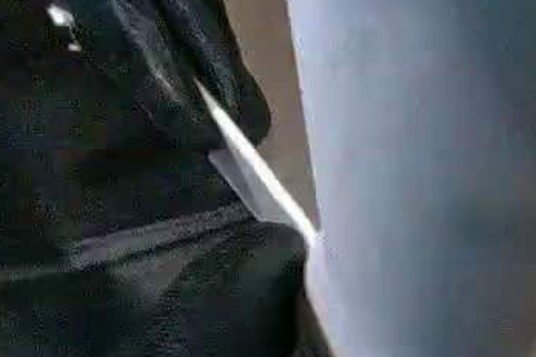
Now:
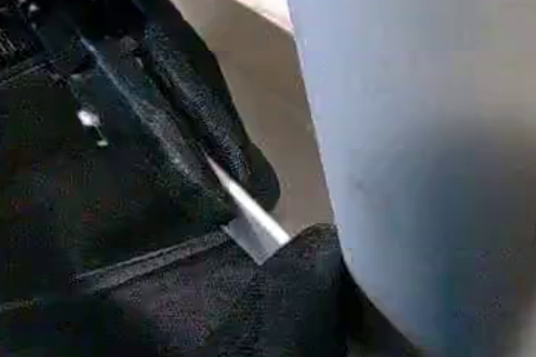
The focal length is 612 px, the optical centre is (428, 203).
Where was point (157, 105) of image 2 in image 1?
[142, 10]
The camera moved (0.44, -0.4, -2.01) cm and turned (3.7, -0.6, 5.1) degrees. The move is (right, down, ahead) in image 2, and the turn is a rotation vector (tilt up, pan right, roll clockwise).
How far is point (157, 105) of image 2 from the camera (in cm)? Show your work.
In image 1: (142, 10)
Lens distortion: small
Corrected for the turn = (142, 10) rotated by (-3.7, 0.6, -5.1) degrees = (141, 79)
Shift in y = 79 - 105 = -26 px
Pixels from centre = 79 - 203 = -124 px
Depth = (focal length * move down - pixels from centre * move ahead) / shift = (612 * (-0.4) - (-124) * (-2.01)) / (-26) = (-244.8 - 249.24) / (-26) = -494.04 / (-26) = 19.0 cm
